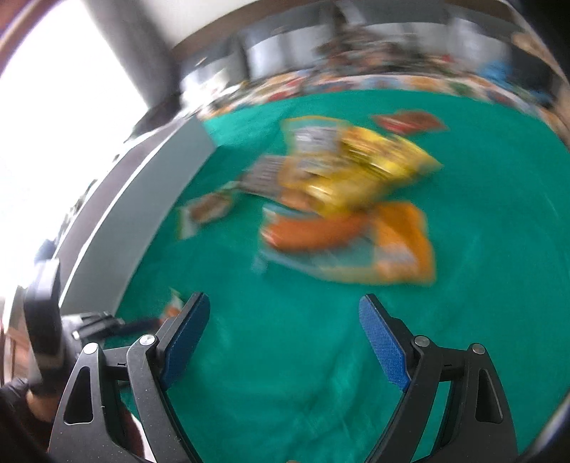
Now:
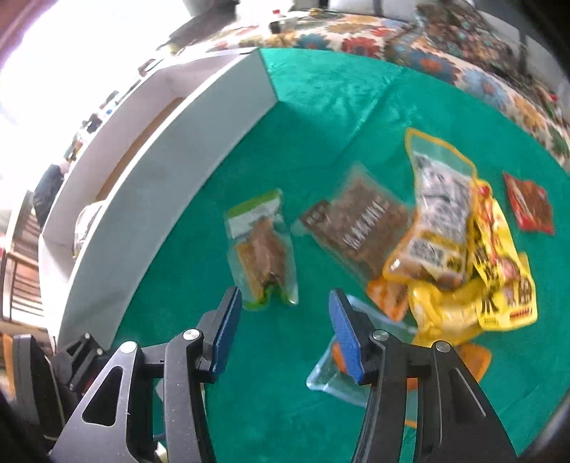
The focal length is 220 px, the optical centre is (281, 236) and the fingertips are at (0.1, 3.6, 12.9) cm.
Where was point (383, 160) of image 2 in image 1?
[283, 146]
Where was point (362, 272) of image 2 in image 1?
[274, 195]
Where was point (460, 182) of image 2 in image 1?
[329, 129]
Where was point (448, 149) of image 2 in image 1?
[319, 119]
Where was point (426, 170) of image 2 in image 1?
[302, 133]
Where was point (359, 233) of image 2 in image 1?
[266, 177]
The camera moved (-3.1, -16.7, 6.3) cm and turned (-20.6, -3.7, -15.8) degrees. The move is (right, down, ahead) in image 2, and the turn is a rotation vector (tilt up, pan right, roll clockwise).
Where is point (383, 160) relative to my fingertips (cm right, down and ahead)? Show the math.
Same point in image 1: (283, 146)
Lens distortion: large, but it has little effect on this depth
Corrected for the turn = (283, 146) rotated by (20.6, 3.7, 15.8) degrees = (343, 40)
Disparity in y = 40 - 160 = -120 px
Pixels from centre = 40 - 236 = -196 px
Depth = (focal length * move down - pixels from centre * move ahead) / disparity = (220 * (-16.7) - (-196) * 6.3) / (-120) = (-3674 - (-1234.8)) / (-120) = -2439.2 / (-120) = 20.3 cm
Right of the camera ≈ 10.7 cm
Down from the camera ≈ -8.0 cm
Offset = (right, down, depth) - fingertips = (10.7, -8.0, 20.3) - (0.1, 3.6, 12.9) = (10.6, -11.6, 7.4) cm
Is that point where the fingertips would close? no
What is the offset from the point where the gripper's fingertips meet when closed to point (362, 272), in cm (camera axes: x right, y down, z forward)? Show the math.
Same point in image 1: (274, 195)
Lens distortion: small
Corrected for the turn = (274, 195) rotated by (20.6, 3.7, 15.8) degrees = (313, 106)
Disparity in y = 106 - 272 = -166 px
Pixels from centre = 106 - 236 = -130 px
Depth = (focal length * move down - pixels from centre * move ahead) / disparity = (220 * (-16.7) - (-130) * 6.3) / (-166) = (-3674 - (-819)) / (-166) = -2855 / (-166) = 17.2 cm
Right of the camera ≈ 6.7 cm
Down from the camera ≈ 3.0 cm
Offset = (right, down, depth) - fingertips = (6.7, 3.0, 17.2) - (0.1, 3.6, 12.9) = (6.6, -0.6, 4.3) cm
Is that point where the fingertips would close? no
